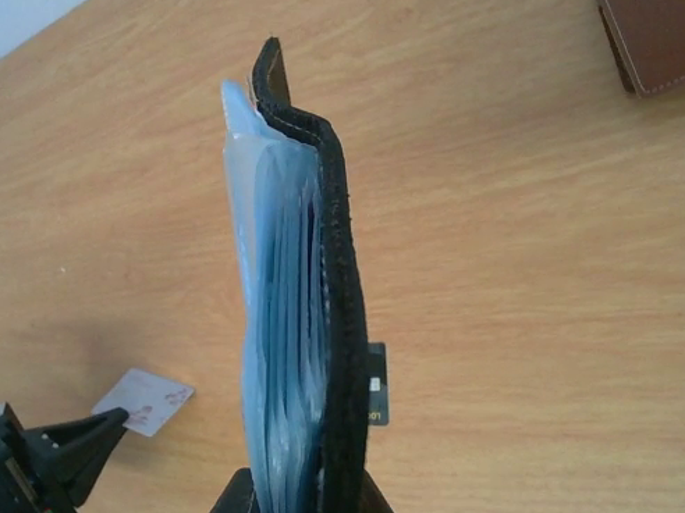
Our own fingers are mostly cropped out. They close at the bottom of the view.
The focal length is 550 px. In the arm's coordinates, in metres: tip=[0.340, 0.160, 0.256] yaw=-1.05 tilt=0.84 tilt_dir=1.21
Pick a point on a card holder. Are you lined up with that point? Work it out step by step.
Card holder: pixel (306, 307)
Going straight down, the gripper lands at: (566, 427)
Offset right in the image ≈ 0.014 m (as if seen from straight overhead; perspective puts the point's pixel left of the landing spot)
Offset up in the image ≈ 0.030 m
Image right, in the arm's axes = (cos(yaw), sin(yaw)) = (cos(-1.05), sin(-1.05)) = (0.498, -0.867)
Image up, in the arm's axes = (-sin(yaw), cos(yaw)) = (0.867, 0.498)
Move = offset right × image right + offset up × image up = 0.014 × (0.498, -0.867) + 0.030 × (0.867, 0.498) = (0.033, 0.003) m
Target = tip + move = (0.340, 0.160) + (0.033, 0.003) = (0.373, 0.163) m
Distance to move = √(0.033² + 0.003²) = 0.033 m
Lined up (within 0.02 m)? 0.033 ≥ 0.02, so no
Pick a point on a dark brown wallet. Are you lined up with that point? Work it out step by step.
Dark brown wallet: pixel (677, 28)
Going straight down, the gripper lands at: (566, 427)
Offset right in the image ≈ 0.068 m
Offset up in the image ≈ 0.194 m
Image right, in the arm's axes = (cos(yaw), sin(yaw)) = (cos(-1.05), sin(-1.05)) = (0.498, -0.867)
Image up, in the arm's axes = (-sin(yaw), cos(yaw)) = (0.867, 0.498)
Move = offset right × image right + offset up × image up = 0.068 × (0.498, -0.867) + 0.194 × (0.867, 0.498) = (0.202, 0.038) m
Target = tip + move = (0.340, 0.160) + (0.202, 0.038) = (0.542, 0.198) m
Distance to move = √(0.202² + 0.038²) = 0.206 m
Lined up (within 0.02 m)? 0.206 ≥ 0.02, so no
